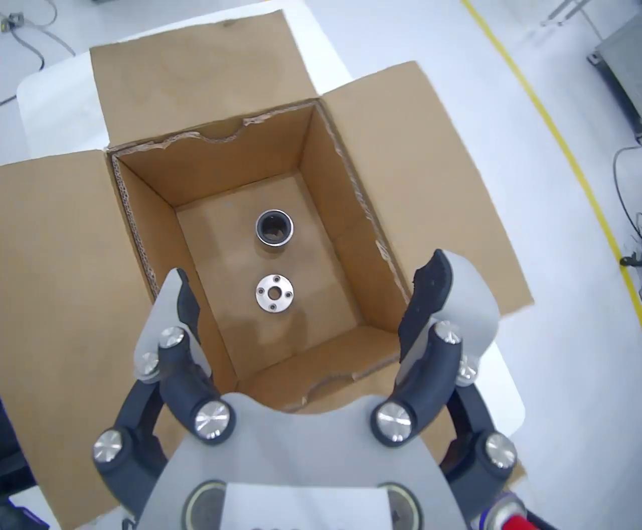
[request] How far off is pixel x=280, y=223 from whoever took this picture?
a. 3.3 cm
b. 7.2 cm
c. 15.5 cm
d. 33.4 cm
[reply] d
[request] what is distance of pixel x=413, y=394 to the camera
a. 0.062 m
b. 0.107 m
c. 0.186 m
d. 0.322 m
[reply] a
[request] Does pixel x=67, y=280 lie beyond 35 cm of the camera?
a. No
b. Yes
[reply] a
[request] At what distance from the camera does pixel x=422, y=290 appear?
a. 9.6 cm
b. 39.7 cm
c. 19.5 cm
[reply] a
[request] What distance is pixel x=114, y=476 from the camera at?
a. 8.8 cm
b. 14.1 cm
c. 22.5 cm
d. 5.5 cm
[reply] d
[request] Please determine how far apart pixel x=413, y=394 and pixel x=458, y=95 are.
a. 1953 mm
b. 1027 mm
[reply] a
